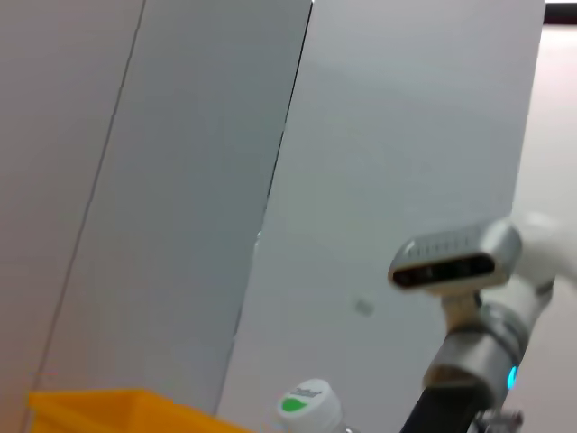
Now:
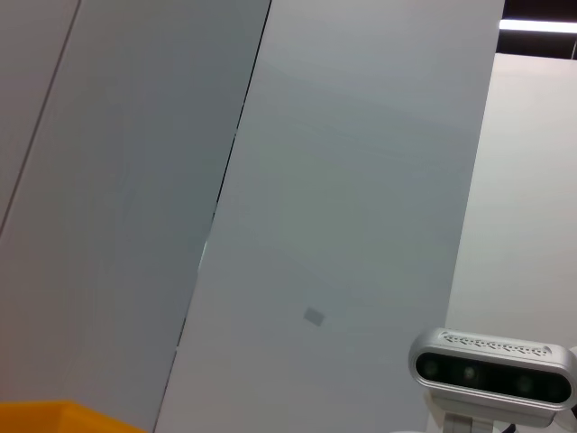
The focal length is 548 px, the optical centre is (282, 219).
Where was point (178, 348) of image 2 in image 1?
[234, 338]
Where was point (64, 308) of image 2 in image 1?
[133, 304]
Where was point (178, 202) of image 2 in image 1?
[231, 201]
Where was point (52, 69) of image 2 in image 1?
[117, 86]
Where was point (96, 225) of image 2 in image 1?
[158, 227]
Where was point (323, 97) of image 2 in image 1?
[366, 92]
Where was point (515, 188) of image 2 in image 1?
[568, 168]
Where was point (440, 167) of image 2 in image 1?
[486, 156]
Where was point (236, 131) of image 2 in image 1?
[283, 129]
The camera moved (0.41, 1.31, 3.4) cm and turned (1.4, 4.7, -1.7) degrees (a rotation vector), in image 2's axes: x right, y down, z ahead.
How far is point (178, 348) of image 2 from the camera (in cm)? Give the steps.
Match in image 1: (234, 338)
Lens distortion: small
Without the rotation = (234, 338) rotated by (-1.4, -4.7, 1.7) degrees = (184, 351)
Shift in x = 184 - 178 = 6 px, too small to triangulate
Estimated depth ≈ 85.6 cm
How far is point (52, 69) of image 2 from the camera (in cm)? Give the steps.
Match in image 1: (117, 86)
Lens distortion: small
Without the rotation = (117, 86) rotated by (-1.4, -4.7, 1.7) degrees = (72, 91)
Shift in y = 91 - 69 = 22 px
Pixels from centre = 91 - 219 = -128 px
Depth = (focal length × move down - pixels from centre × move ahead) / shift = (548 × 1.31 - (-128) × 3.4) / 22 = (717.88 - (-435.2)) / 22 = 1153.08 / 22 = 52.4 cm
